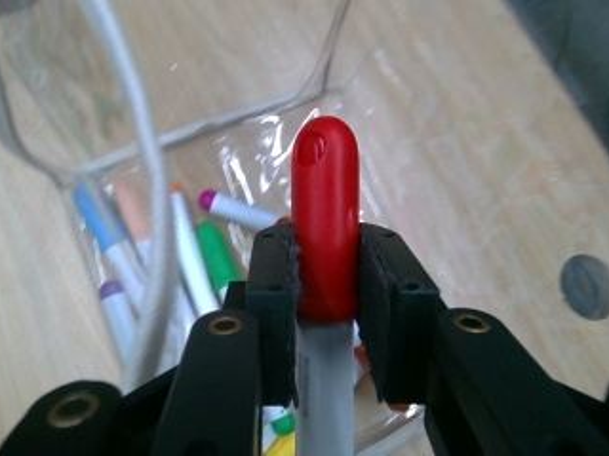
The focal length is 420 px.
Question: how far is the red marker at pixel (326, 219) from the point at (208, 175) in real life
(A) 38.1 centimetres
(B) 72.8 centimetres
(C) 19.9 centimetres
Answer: C

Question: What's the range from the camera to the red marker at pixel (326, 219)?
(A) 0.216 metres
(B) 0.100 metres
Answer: B

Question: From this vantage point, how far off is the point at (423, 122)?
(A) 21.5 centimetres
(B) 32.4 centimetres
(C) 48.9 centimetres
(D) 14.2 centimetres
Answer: B

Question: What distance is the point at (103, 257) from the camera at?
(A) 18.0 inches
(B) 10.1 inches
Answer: B

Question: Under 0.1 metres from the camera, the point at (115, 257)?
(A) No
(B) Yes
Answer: A

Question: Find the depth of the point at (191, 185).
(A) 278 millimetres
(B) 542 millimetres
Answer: A

